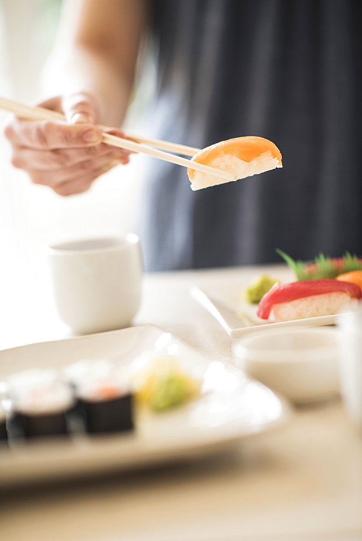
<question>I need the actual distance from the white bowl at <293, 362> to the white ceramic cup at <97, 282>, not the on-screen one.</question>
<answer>22.2 cm</answer>
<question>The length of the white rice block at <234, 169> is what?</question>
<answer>6.2 cm</answer>
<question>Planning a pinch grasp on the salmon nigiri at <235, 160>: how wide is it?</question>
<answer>2.7 cm</answer>
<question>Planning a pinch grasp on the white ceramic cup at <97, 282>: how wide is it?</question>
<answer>7.4 cm</answer>
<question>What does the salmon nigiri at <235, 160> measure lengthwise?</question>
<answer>6.5 cm</answer>
